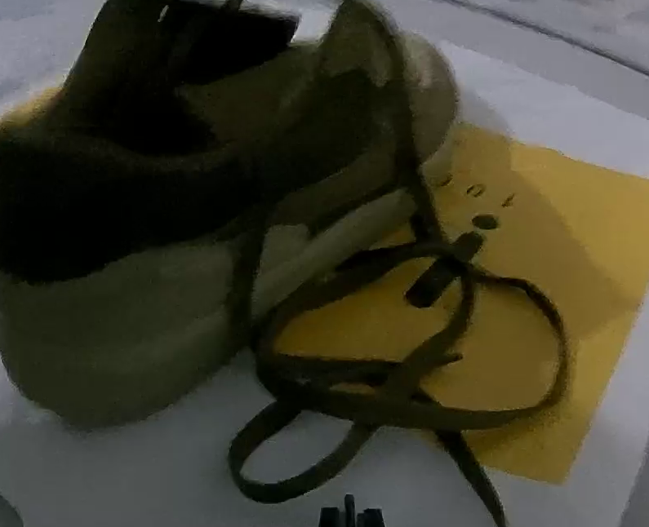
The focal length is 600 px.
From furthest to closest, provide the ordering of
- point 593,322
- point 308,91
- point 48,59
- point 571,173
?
point 48,59 → point 571,173 → point 593,322 → point 308,91

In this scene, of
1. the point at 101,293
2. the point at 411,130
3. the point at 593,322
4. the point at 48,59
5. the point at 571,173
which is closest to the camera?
the point at 101,293

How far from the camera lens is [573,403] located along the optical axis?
17.9cm

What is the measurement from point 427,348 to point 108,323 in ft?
0.349

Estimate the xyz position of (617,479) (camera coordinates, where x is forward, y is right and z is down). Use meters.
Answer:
(0.157, 0.087, 0.061)

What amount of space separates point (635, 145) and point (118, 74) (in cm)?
27.3

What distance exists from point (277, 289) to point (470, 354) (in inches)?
2.74

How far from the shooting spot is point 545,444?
16.9 cm

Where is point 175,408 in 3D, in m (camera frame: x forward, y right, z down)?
(0.191, -0.049, 0.046)

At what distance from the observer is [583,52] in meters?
0.505

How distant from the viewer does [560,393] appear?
183 millimetres

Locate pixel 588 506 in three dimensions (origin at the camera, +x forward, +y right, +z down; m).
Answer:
(0.152, 0.076, 0.067)

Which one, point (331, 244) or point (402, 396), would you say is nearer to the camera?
point (402, 396)

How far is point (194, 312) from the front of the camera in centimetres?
18.0

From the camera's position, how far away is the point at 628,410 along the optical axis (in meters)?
0.174

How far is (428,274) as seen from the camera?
9.36 inches

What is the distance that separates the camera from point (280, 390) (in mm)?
192

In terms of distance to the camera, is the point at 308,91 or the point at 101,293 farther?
the point at 308,91

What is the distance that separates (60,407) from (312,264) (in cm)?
9.9

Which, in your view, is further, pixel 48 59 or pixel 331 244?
pixel 48 59

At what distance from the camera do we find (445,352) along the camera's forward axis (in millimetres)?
206

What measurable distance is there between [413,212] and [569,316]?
0.081 meters

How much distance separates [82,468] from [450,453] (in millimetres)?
115
